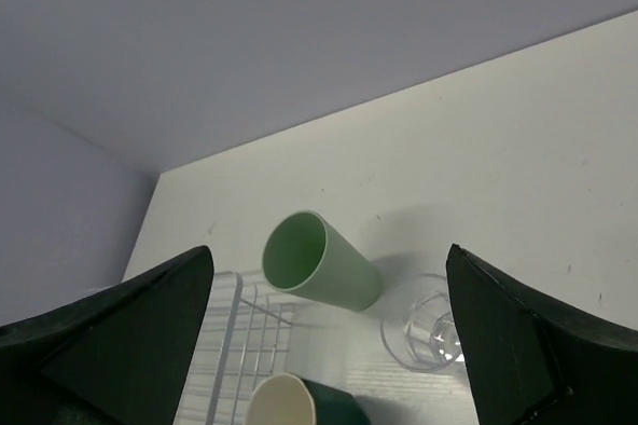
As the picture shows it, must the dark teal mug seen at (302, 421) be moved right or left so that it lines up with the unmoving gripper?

Right

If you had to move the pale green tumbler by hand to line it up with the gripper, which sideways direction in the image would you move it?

Right

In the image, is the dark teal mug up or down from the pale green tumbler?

Down

